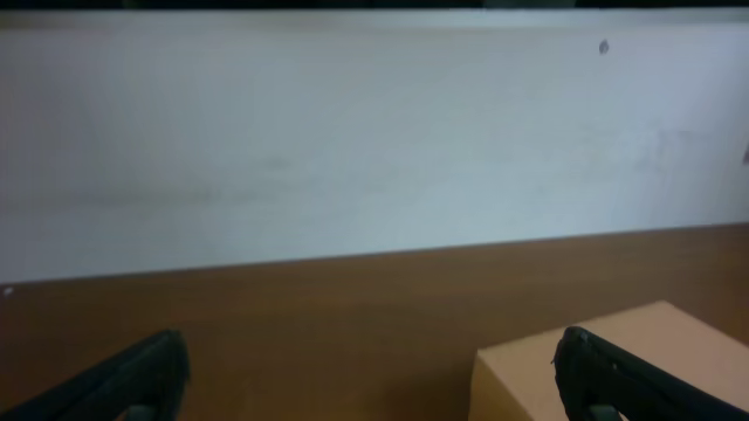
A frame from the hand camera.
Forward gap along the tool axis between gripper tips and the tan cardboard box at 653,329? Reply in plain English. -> It's 6.6 inches.
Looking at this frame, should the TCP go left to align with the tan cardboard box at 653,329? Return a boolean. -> false
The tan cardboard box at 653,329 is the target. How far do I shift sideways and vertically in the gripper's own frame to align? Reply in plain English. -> You'd move 9.1 inches right and 6.1 inches down.
